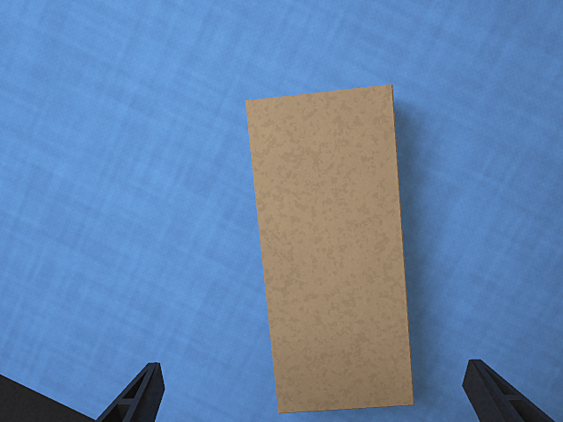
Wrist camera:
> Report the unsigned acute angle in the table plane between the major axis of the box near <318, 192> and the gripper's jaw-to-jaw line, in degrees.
85
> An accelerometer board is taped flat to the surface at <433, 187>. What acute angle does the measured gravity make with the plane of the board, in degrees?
90
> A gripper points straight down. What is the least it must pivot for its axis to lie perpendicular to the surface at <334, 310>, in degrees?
0
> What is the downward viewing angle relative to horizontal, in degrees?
83
